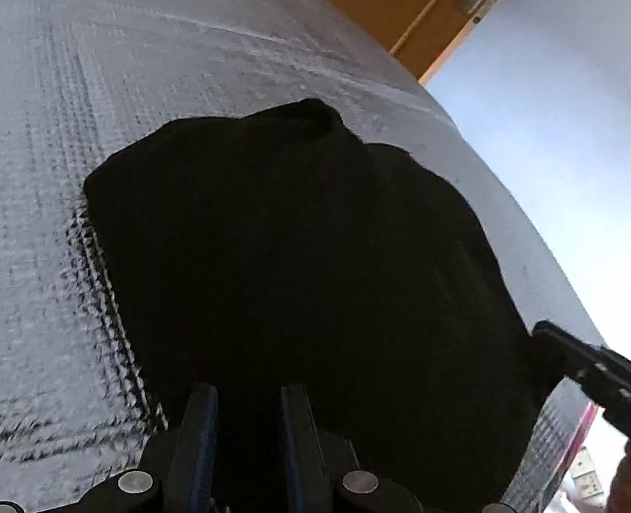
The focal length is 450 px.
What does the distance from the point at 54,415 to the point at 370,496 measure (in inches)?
4.01

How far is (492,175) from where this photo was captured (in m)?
0.549

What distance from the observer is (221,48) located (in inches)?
13.22

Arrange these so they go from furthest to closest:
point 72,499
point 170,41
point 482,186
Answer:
point 482,186 → point 170,41 → point 72,499

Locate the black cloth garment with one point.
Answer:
(300, 289)

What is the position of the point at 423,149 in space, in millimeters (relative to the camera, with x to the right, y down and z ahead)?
(113, -109, 443)

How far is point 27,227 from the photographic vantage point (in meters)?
0.150

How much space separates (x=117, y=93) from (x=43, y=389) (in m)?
0.180

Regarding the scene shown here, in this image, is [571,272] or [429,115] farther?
[571,272]

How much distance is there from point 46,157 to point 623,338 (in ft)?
4.929

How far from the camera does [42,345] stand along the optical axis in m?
0.128

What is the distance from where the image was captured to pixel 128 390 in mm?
138

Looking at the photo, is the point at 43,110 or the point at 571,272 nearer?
the point at 43,110

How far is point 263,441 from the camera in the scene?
0.141 metres

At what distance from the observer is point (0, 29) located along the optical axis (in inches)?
8.11

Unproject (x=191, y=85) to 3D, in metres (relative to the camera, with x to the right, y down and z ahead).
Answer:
(-0.080, -0.116, 0.276)

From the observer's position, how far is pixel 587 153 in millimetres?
1178

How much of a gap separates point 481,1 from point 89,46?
1188 millimetres
